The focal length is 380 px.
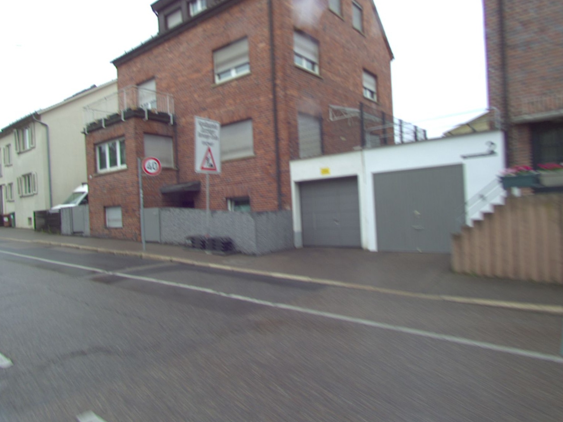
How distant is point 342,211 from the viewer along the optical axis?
468 inches

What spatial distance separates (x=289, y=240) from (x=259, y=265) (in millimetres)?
2505

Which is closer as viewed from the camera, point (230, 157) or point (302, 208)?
point (302, 208)

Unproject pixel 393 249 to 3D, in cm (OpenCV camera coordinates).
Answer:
(300, 102, 1074)

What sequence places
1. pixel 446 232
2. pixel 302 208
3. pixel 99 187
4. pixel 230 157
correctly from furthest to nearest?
pixel 99 187, pixel 230 157, pixel 302 208, pixel 446 232

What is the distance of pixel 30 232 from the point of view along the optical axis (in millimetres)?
19605

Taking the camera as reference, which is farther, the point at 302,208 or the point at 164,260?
the point at 302,208

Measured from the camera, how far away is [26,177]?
2212 centimetres

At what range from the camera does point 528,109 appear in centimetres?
926

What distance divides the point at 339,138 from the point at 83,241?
11.1 meters

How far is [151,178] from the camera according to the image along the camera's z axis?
14687 mm

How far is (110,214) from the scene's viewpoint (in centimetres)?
1557

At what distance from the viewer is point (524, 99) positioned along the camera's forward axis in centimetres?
934

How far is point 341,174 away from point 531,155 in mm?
4495

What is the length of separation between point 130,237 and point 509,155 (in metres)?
12.5

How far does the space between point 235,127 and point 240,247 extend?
491 centimetres

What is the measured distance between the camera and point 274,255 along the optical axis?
11.1 metres

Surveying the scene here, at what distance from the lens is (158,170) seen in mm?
12135

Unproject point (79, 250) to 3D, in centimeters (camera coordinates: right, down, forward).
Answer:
(-728, 140, 1317)

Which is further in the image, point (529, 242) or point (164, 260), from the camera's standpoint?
point (164, 260)

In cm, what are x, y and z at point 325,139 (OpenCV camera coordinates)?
(161, -259, 1452)

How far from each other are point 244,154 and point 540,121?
8493 mm

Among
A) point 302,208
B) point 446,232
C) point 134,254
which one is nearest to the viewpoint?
point 446,232
